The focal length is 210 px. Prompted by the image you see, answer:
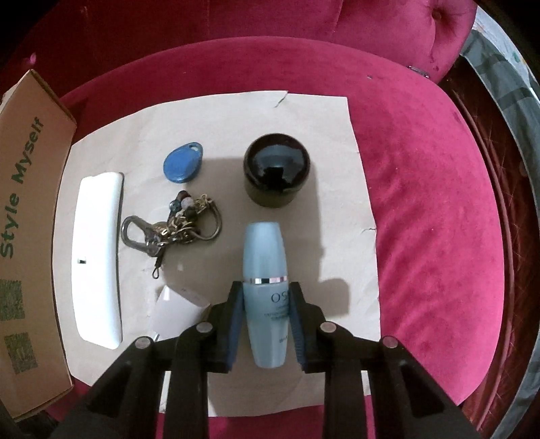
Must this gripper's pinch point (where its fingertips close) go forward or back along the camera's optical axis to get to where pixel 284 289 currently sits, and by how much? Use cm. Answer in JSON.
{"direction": "back", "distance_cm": 2.2}

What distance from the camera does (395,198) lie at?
0.141 meters

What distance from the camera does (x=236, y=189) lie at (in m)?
0.134

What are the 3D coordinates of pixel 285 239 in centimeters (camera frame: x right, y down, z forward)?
(1.2, 0.4, 13.0)

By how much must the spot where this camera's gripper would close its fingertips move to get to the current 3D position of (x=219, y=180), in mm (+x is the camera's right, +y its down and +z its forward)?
(-32, -72, 5)

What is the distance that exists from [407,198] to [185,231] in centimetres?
17.1

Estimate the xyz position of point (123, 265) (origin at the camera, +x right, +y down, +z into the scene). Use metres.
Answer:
(-0.101, 0.023, 0.121)

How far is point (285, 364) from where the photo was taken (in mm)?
115

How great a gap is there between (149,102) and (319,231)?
192mm

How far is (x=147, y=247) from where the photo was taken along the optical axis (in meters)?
0.121

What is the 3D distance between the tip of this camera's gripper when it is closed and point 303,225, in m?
0.048

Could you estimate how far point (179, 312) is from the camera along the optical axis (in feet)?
0.328

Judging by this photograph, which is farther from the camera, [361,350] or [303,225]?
[303,225]

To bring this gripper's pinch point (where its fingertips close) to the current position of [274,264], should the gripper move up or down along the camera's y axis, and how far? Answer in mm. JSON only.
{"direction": "up", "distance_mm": 21}

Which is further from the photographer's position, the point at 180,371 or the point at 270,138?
the point at 270,138

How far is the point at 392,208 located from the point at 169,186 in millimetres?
166

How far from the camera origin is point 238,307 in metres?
0.097

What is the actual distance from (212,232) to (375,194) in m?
0.120

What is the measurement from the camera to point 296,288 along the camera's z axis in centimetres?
11.0

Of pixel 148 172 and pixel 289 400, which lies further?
pixel 148 172

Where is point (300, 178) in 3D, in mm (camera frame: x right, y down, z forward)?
(18, -28, 103)

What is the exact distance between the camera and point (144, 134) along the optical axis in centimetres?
13.6

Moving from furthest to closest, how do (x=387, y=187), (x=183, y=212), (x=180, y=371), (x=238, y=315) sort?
(x=387, y=187) → (x=183, y=212) → (x=238, y=315) → (x=180, y=371)

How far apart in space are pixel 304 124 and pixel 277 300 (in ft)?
0.418

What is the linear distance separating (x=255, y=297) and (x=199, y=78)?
202 mm

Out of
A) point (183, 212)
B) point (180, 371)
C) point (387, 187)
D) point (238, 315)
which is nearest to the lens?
point (180, 371)

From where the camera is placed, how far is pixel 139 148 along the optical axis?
5.28 inches
